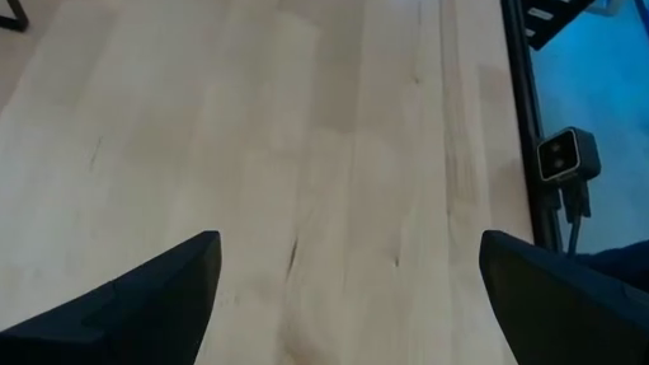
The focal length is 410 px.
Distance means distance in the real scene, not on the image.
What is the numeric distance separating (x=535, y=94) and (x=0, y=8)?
1.771 feet

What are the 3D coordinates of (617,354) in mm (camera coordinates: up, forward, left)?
(-27, 65, -45)

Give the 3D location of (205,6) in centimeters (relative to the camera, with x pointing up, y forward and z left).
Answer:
(17.2, 39.5, 11.7)

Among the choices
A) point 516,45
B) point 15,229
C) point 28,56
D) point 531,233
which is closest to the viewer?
point 15,229

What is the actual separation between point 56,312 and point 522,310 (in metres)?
0.09

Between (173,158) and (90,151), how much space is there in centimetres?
6.1

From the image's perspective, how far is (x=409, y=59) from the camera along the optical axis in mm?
448

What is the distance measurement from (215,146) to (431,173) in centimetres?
20.1

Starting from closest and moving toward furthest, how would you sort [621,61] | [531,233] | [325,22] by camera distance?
[531,233] → [325,22] → [621,61]

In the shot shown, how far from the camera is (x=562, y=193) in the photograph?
1.324ft

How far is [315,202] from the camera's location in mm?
347

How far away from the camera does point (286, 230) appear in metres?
0.33

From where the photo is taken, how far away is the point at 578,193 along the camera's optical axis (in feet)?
1.28

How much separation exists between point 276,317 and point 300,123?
169 mm

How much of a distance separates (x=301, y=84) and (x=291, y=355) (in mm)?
237

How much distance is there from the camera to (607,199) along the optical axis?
1638 millimetres

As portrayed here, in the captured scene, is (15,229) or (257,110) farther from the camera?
(257,110)

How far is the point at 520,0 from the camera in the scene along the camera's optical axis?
55.0 centimetres

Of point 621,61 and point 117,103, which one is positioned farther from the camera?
point 621,61

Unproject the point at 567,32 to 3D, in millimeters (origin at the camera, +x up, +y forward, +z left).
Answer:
(728, 2011, -1175)

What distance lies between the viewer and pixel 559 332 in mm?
78

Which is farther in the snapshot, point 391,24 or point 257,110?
point 391,24

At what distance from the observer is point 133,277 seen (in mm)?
75
